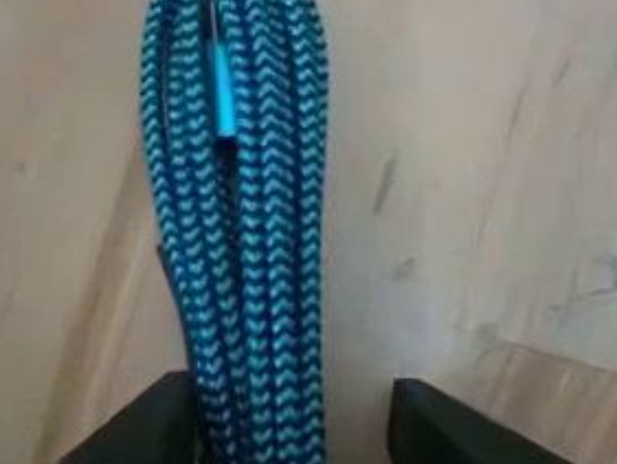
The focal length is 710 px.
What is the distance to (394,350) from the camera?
10.7cm

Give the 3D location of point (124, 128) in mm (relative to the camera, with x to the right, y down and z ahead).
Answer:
(-30, -17, 114)

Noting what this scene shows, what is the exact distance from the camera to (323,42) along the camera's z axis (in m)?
0.108

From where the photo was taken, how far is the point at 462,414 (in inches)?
3.58

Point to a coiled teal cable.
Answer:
(244, 170)

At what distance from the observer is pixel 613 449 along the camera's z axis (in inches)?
4.15

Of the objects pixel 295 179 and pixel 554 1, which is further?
pixel 554 1

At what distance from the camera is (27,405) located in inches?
4.07

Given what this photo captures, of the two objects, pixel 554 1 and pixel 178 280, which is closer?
pixel 178 280

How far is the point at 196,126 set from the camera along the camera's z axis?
3.96 inches

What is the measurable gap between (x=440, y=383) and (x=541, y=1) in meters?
0.063

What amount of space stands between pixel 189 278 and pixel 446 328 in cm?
4.0

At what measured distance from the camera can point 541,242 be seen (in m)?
0.112

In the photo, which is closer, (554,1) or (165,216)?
(165,216)

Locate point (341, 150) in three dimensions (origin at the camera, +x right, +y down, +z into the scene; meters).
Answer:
(0.005, -0.013, 0.114)

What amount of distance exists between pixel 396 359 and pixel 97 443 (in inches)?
1.86

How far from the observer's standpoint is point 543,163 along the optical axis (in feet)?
0.376
